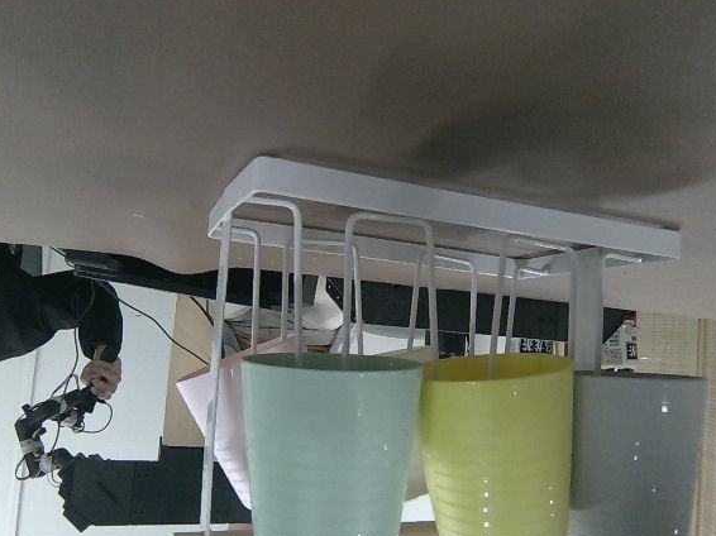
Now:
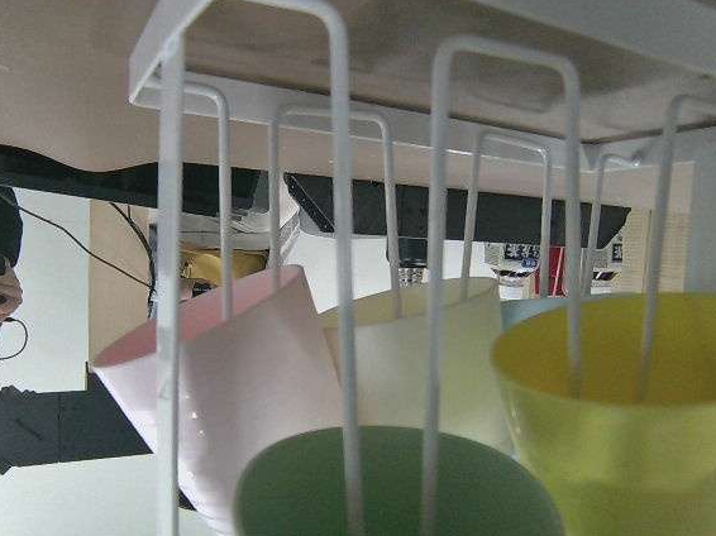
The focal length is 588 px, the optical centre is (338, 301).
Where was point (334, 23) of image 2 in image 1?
[295, 212]
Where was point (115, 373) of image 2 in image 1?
[187, 384]
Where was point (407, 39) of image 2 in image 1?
[353, 208]
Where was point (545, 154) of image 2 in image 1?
[471, 265]
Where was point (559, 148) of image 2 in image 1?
[492, 261]
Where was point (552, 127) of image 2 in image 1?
[480, 249]
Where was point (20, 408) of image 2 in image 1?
[103, 472]
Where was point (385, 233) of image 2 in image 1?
[402, 325]
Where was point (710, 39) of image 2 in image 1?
[485, 215]
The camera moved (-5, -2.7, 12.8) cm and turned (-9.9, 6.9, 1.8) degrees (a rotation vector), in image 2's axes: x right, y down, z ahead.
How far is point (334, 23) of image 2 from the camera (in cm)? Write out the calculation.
Same point in image 1: (295, 212)
Lens distortion: small
Without the rotation = (295, 212) rotated by (9.9, -6.9, -1.8) degrees = (215, 104)
Parallax in x = 215 − 334 = -119 px
Pixels from centre = 215 − 338 = -123 px
Depth = (focal length × move right − pixels from centre × move ahead) / parallax = (588 × (-5) − (-123) × 12.8) / (-119) = (-2940 − (-1574.4)) / (-119) = -1365.6 / (-119) = 11.5 cm
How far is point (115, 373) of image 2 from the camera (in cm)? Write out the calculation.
Same point in image 1: (187, 384)
Lens distortion: small
Without the rotation = (187, 384) rotated by (9.9, -6.9, -1.8) degrees = (112, 289)
Parallax in y = 289 − 373 = -84 px
Pixels from centre = 289 − 301 = -12 px
Depth = (focal length × move down − pixels from centre × move ahead) / parallax = (588 × (-2.7) − (-12) × 12.8) / (-84) = (-1587.6 − (-153.6)) / (-84) = -1434 / (-84) = 17.1 cm
